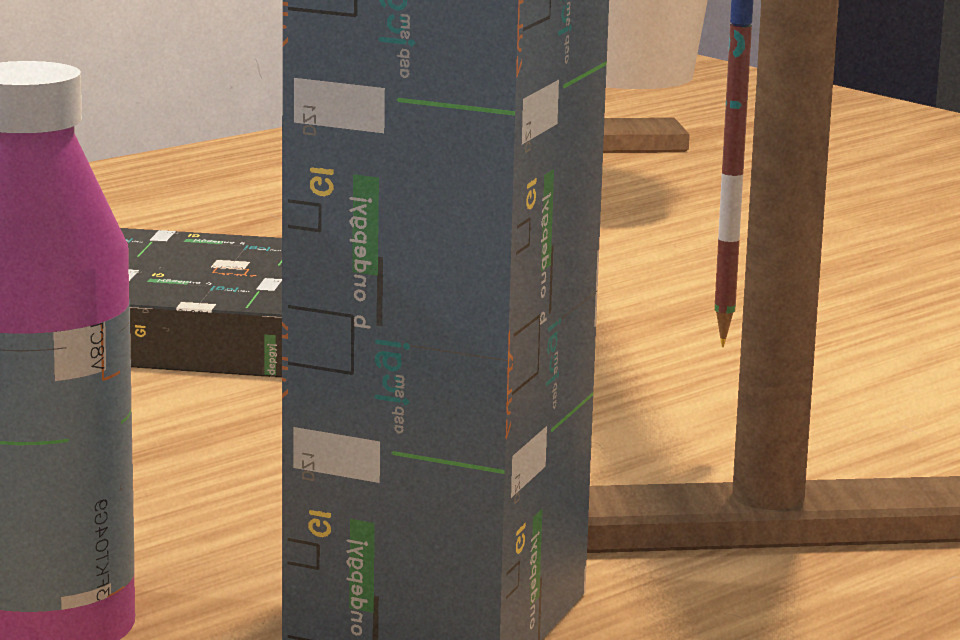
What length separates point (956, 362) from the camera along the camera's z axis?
0.968 meters

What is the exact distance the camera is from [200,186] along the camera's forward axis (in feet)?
3.904

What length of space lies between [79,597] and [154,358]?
246 mm

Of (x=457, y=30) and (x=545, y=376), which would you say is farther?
(x=545, y=376)

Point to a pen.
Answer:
[733,163]

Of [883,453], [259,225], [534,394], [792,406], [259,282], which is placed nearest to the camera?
[534,394]

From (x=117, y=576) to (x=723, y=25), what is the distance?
3521mm

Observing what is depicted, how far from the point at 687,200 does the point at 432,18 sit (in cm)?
55.7

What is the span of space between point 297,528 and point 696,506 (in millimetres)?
148

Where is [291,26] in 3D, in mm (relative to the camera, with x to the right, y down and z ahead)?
(-49, -77, 657)

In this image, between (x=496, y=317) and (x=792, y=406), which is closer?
(x=496, y=317)

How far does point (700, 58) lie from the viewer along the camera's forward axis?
149.9 centimetres

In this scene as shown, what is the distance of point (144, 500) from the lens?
2.670ft

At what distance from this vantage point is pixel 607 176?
1227 millimetres

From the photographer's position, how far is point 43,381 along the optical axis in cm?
67.5

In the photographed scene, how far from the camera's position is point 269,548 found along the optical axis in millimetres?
779

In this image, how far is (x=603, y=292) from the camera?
3.424ft

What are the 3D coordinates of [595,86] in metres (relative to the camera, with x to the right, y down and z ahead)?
(0.032, -0.064, 0.695)
